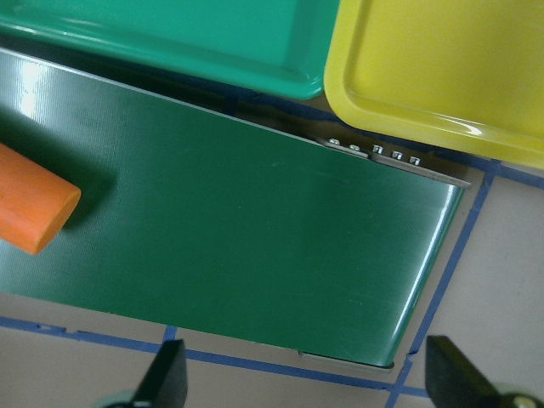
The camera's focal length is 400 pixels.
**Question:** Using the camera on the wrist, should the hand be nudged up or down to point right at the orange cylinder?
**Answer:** It has to go up to point at the orange cylinder.

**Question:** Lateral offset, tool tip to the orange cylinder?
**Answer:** I'd say 14.2 cm to the left.

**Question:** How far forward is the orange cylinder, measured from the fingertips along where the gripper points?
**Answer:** 6.4 cm from the fingertips.

